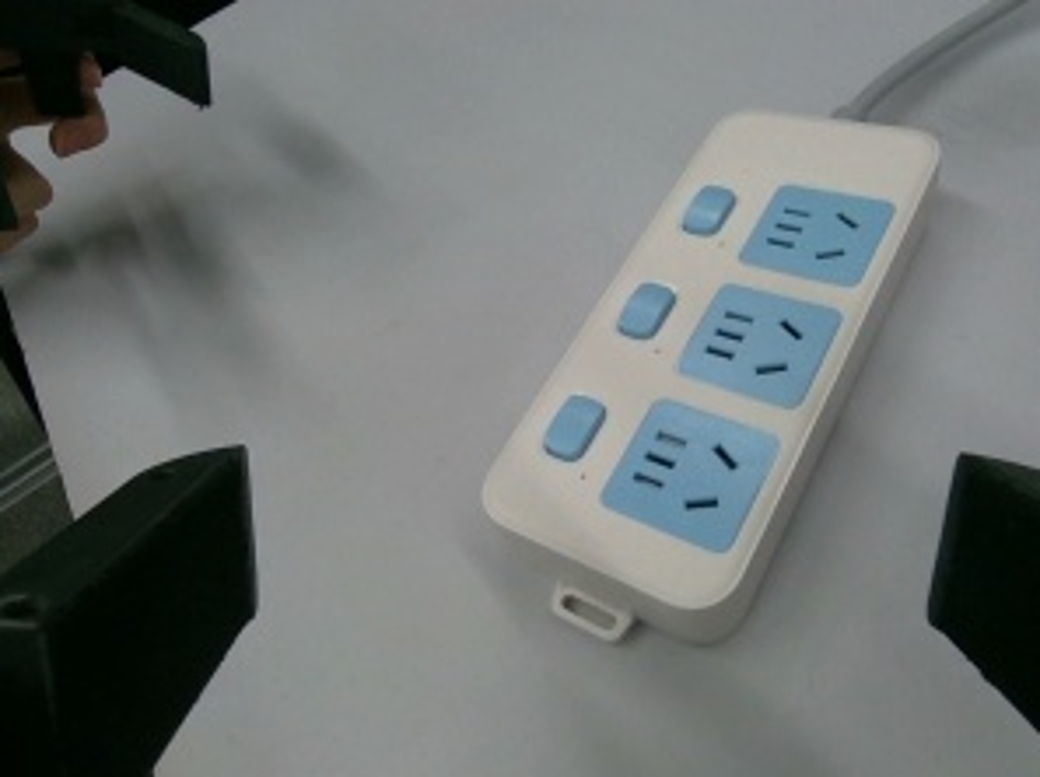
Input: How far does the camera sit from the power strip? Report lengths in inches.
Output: 7.3 inches
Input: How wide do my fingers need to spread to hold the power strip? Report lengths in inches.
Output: 2.8 inches
